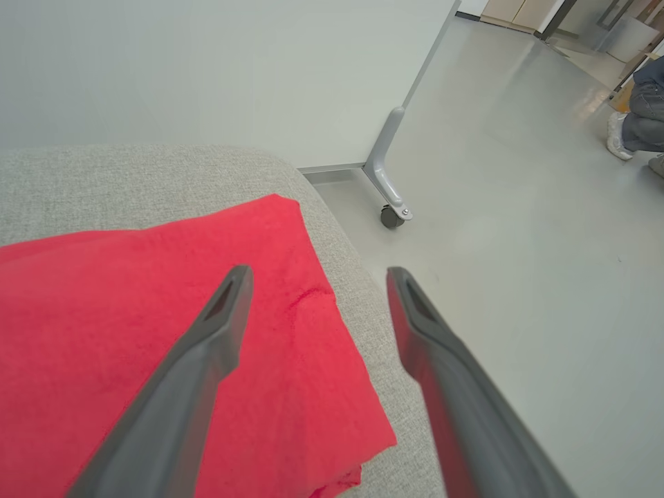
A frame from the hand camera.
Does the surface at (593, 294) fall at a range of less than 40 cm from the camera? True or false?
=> false
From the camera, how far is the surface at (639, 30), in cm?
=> 300.9 cm
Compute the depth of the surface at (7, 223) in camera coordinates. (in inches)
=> 8.0 in
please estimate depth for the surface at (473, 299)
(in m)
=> 0.821 m
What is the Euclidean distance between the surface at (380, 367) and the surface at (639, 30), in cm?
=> 432.0 cm
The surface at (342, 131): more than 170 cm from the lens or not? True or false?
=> false
